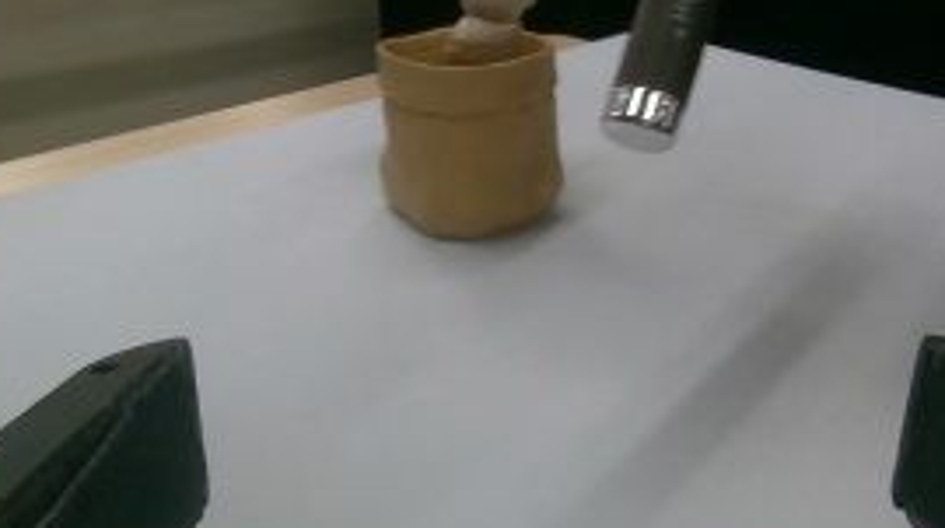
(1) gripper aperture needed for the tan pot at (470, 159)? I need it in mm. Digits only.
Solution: 73
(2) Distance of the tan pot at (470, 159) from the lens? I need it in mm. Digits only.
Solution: 316
